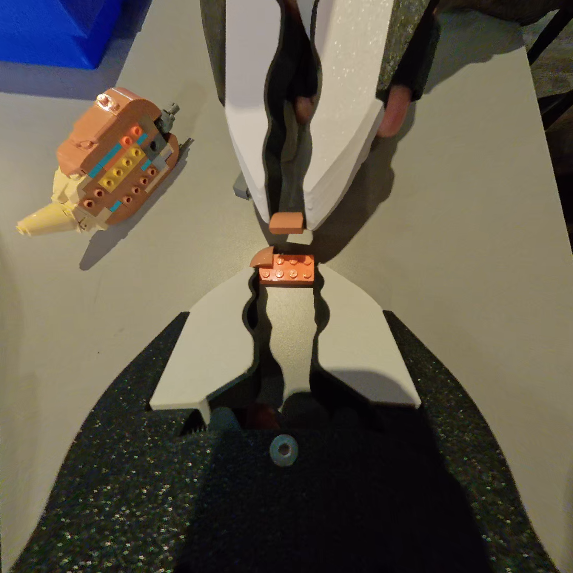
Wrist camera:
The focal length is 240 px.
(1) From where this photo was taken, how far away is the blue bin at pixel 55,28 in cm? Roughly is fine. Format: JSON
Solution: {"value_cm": 17}
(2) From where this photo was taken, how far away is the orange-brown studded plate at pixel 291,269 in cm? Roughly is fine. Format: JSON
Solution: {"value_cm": 14}
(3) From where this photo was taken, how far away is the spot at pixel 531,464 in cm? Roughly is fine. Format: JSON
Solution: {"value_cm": 12}
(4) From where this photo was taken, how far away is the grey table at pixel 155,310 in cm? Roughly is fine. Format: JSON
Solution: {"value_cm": 15}
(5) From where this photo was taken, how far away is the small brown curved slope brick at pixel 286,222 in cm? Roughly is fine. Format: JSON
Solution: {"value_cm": 12}
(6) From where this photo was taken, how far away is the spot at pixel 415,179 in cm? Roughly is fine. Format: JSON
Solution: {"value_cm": 16}
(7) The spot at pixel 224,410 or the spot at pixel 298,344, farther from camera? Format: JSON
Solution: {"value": "spot at pixel 298,344"}
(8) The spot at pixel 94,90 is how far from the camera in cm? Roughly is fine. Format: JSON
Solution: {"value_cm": 19}
